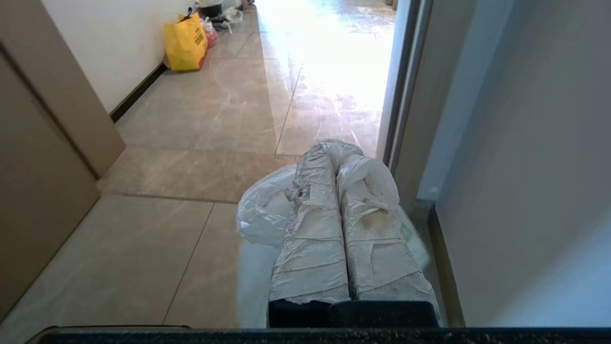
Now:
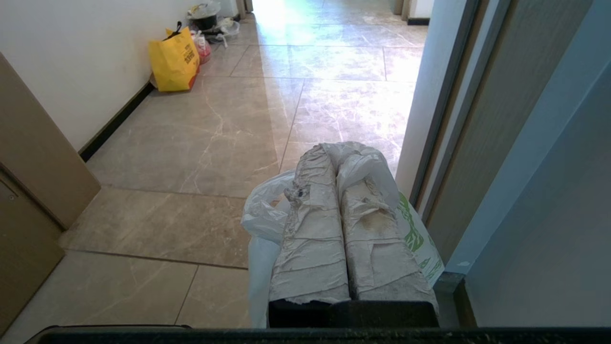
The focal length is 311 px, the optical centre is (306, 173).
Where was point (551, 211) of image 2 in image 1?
[488, 124]
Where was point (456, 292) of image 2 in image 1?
[429, 217]
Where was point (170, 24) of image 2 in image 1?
[181, 11]
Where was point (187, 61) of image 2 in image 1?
[197, 43]
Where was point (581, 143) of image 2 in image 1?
[503, 67]
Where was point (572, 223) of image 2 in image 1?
[499, 127]
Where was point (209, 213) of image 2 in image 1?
[222, 164]
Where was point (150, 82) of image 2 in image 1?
[163, 62]
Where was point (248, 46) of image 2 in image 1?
[251, 33]
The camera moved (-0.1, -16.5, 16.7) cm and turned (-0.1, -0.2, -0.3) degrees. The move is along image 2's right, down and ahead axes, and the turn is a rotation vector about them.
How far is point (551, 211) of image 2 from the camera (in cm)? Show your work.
In image 1: (488, 124)
Lens distortion: small
Corrected for the turn = (488, 124) rotated by (0.1, 0.2, 0.3) degrees = (490, 124)
Parallax in y = 124 - 211 = -87 px
Pixels from centre = 124 - 173 = -49 px
Depth = (focal length * move down - pixels from centre * move ahead) / parallax = (311 * (-16.5) - (-49) * 16.7) / (-87) = (-5131.5 - (-818.3)) / (-87) = -4313.2 / (-87) = 49.6 cm
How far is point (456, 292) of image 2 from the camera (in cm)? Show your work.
In image 1: (429, 217)
Lens distortion: small
Corrected for the turn = (429, 217) rotated by (0.1, 0.2, 0.3) degrees = (430, 217)
Parallax in y = 217 - 292 = -75 px
Pixels from centre = 217 - 173 = 44 px
Depth = (focal length * move down - pixels from centre * move ahead) / parallax = (311 * (-16.5) - 44 * 16.7) / (-75) = (-5131.5 - 734.8) / (-75) = -5866.3 / (-75) = 78.2 cm
